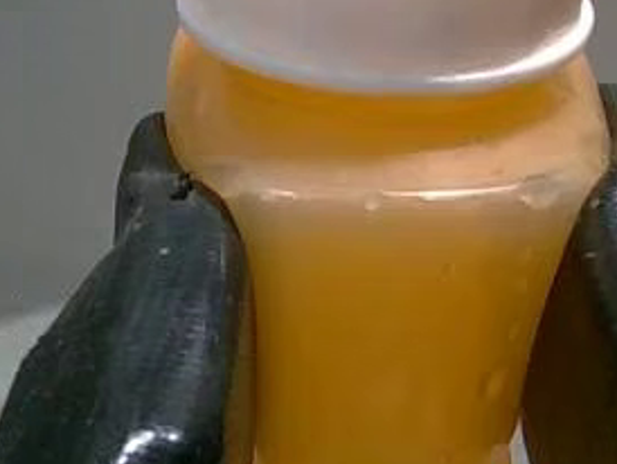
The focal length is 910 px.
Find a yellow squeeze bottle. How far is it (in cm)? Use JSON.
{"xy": [383, 97], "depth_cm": 6.7}
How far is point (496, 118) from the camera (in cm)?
6.9
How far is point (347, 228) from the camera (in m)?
0.068
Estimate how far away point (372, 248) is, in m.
0.069
